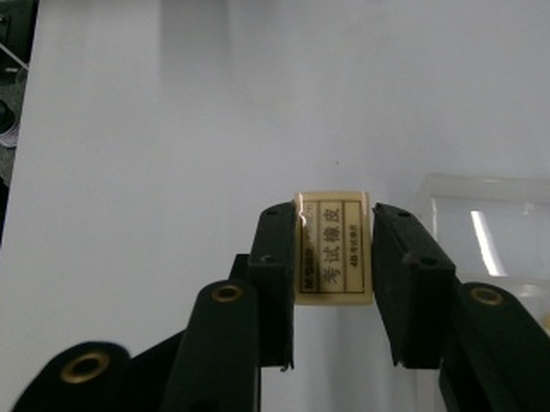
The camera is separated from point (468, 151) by 18cm.
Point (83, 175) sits 19cm from the camera.
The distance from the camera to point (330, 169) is 18cm.
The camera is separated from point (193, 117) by 20cm.
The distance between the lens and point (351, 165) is 18cm.
